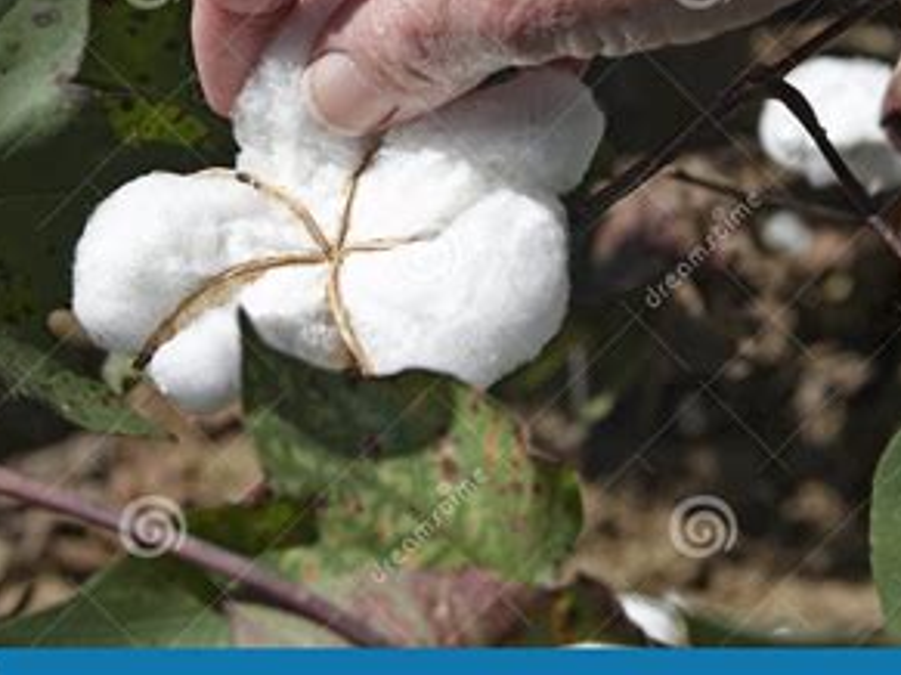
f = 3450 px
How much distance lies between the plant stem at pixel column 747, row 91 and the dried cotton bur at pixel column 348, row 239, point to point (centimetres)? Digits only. 7.3
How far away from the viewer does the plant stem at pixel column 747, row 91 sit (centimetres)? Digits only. 58.6
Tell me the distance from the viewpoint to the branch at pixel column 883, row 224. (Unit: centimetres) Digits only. 60.7
